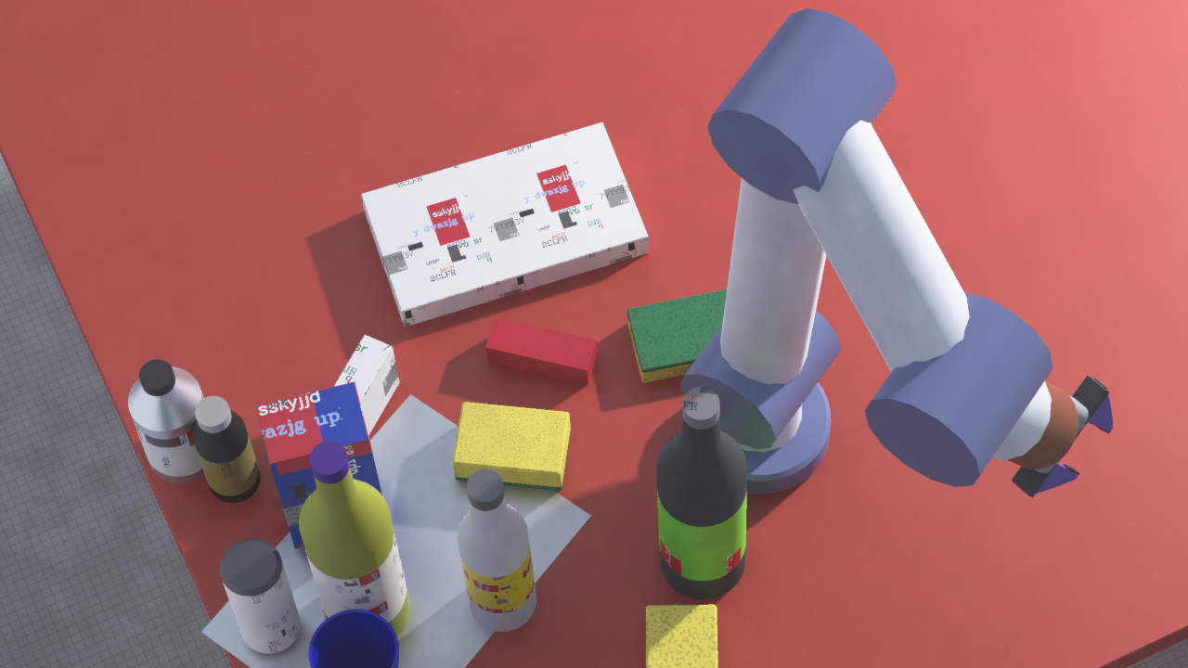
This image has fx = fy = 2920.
Where along the depth axis is the box @ (504, 224), counting from the camera?

About 2.74 m from the camera.

What depth would a depth sensor at the camera report for the bottle @ (167, 420)?

The depth is 2.56 m.

Estimate the real-world distance between the block @ (541, 351) and the bottle @ (167, 420).

It comes to 0.35 m.

